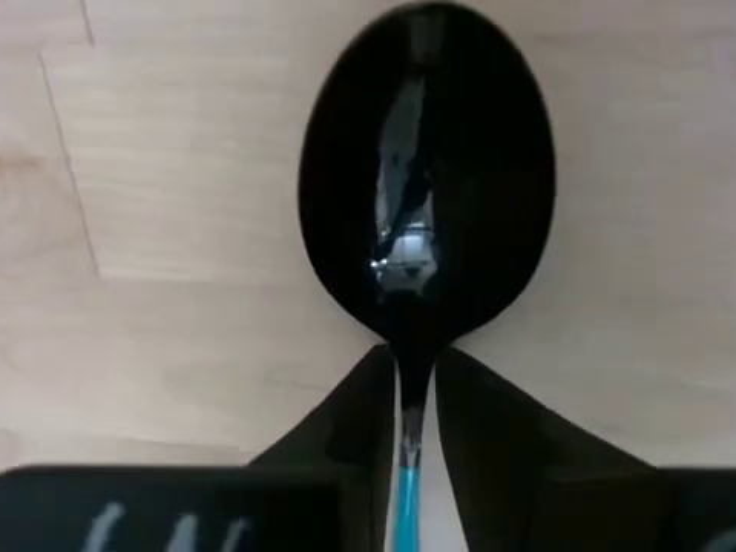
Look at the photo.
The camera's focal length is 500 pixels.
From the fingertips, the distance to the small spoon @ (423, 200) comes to 4.0 cm.
